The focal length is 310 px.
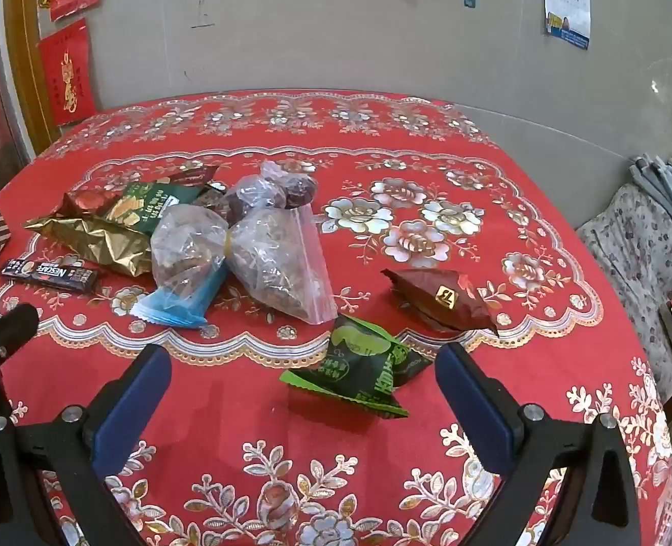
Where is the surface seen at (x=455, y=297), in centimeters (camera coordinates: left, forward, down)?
(-6.7, 16.7, 1.4)

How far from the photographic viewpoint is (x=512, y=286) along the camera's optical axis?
0.226 m

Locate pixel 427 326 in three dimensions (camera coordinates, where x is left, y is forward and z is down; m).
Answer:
(-0.060, 0.196, 0.035)

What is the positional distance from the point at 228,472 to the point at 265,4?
69.6cm

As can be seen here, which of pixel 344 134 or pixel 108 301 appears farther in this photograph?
pixel 344 134

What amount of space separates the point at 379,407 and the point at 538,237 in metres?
0.255

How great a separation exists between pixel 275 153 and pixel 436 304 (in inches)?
10.52

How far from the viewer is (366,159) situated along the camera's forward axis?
1.145 ft

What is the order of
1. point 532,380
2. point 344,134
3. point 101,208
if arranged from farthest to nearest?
point 344,134, point 101,208, point 532,380

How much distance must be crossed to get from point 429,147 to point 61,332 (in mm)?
455

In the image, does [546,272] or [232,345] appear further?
[546,272]

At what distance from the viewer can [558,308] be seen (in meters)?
0.212

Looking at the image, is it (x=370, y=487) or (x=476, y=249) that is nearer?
(x=370, y=487)

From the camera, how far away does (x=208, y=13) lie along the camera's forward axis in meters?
0.423

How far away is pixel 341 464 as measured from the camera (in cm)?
13.4

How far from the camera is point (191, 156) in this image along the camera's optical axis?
13.11 inches

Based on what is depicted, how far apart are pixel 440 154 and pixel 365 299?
0.273 meters

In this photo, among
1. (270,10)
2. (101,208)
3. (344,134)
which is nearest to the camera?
(101,208)

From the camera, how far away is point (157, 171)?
305 millimetres

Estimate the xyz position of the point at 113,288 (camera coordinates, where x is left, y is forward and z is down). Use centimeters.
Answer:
(16.4, 18.9, 1.4)

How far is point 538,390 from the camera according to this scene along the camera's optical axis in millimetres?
164

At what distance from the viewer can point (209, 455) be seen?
128 mm

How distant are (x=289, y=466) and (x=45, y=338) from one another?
191 millimetres
